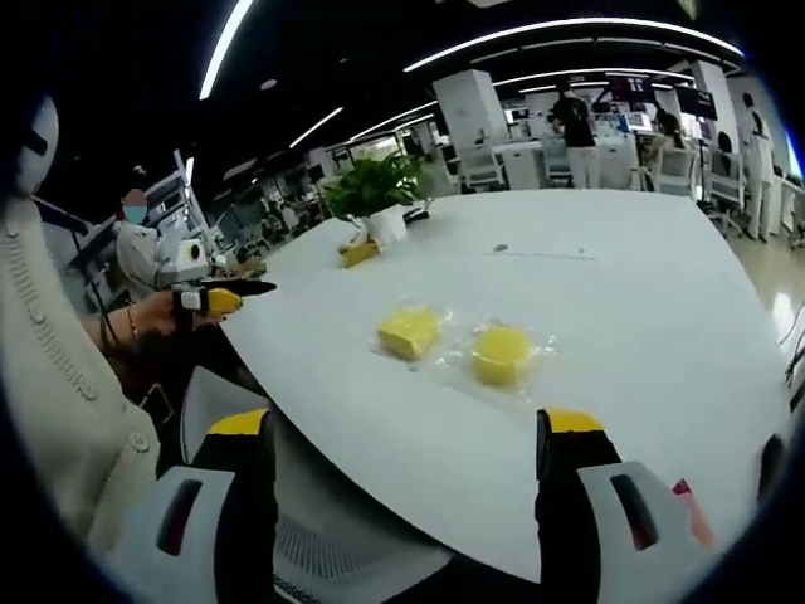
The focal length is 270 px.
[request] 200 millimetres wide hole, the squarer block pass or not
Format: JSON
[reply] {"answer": true}
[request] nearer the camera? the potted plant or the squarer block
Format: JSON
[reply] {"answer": "squarer block"}
